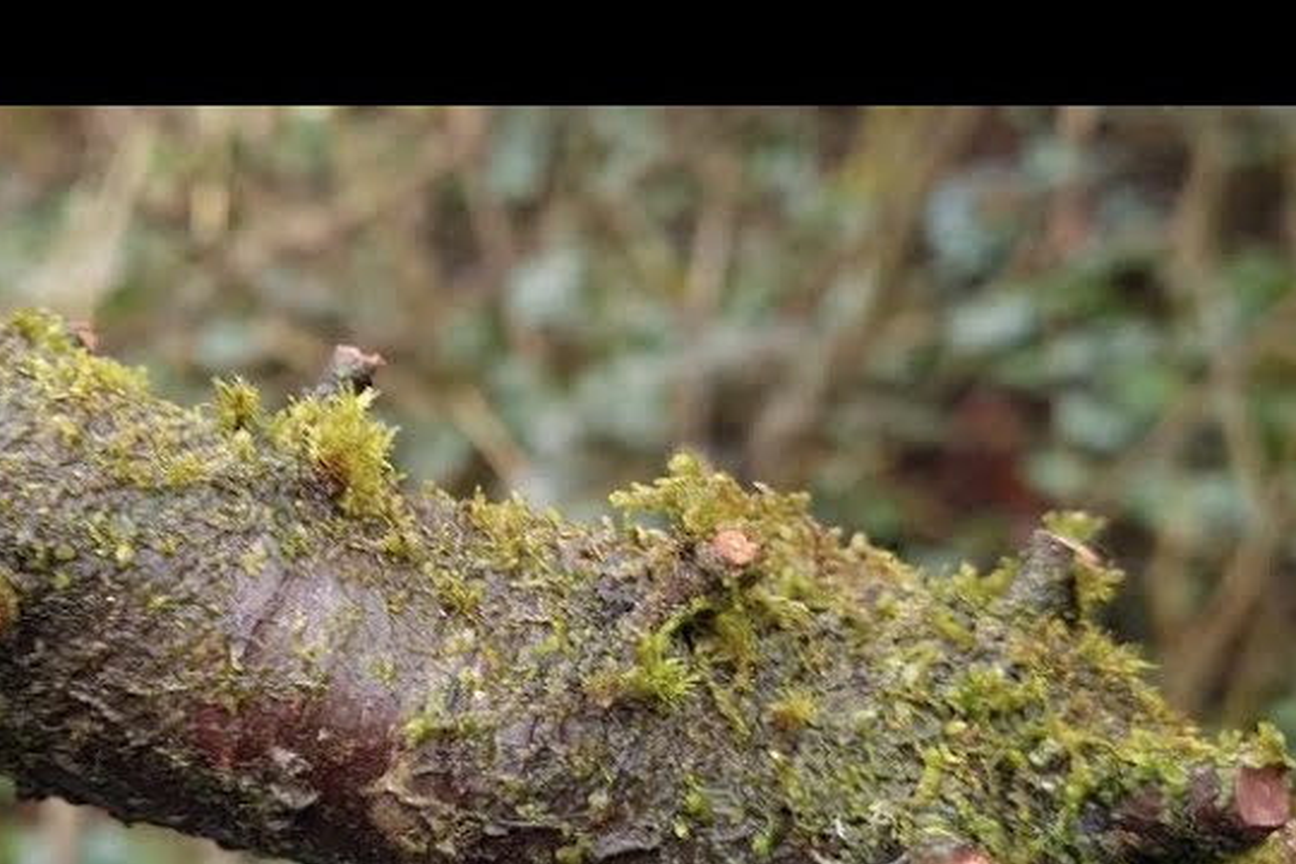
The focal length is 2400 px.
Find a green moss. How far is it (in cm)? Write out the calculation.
Position in the image: (342, 447)
Edges: (298, 402), (392, 507)
Size in the image = √((392 - 298)² + (507 - 402)²) = 141 px
Physical size ≈ 1.6 cm
Depth = focal length · physical size / size in the image = 2400 · 1.6 / 141 = 27.2 cm
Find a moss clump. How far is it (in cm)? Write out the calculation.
Position in the image: (706, 500)
Edges: (613, 493), (805, 510)
Size in the image = √((805 - 613)² + (510 - 493)²) = 193 px
Physical size ≈ 2.2 cm
Depth = focal length · physical size / size in the image = 2400 · 2.2 / 193 = 27.4 cm
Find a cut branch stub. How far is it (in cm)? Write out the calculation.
Position in the image: (1213, 810)
Edges: (1122, 826), (1292, 795)
Size in the image = √((1292 - 1122)² + (826 - 795)²) = 173 px
Physical size ≈ 1.9 cm
Depth = focal length · physical size / size in the image = 2400 · 1.9 / 173 = 26.4 cm
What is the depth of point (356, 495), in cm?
27.5
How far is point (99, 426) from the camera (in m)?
0.269
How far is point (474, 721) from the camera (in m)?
0.267
